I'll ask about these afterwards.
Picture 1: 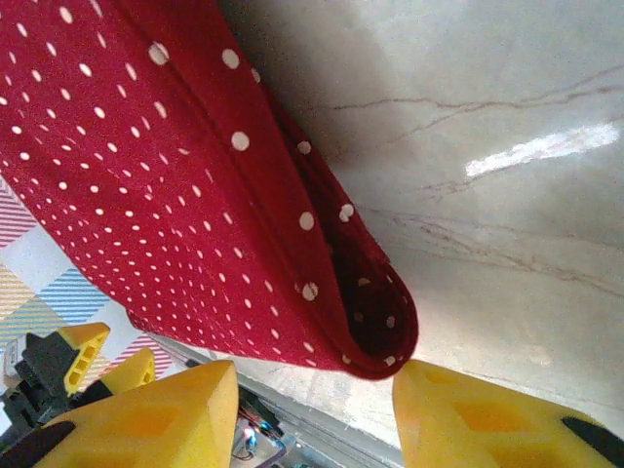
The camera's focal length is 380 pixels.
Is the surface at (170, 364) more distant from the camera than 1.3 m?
no
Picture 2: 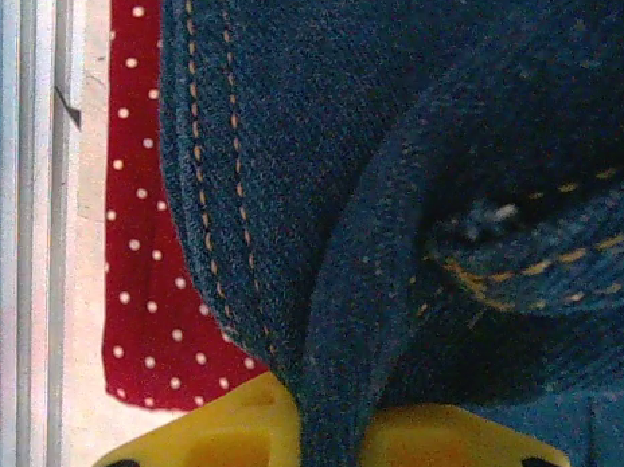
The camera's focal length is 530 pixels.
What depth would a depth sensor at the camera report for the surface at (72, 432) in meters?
0.282
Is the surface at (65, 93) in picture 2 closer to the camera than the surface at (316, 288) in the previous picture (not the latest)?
no
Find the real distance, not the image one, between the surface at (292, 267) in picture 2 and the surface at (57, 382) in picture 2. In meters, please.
0.259
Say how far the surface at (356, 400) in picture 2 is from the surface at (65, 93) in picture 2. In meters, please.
0.250
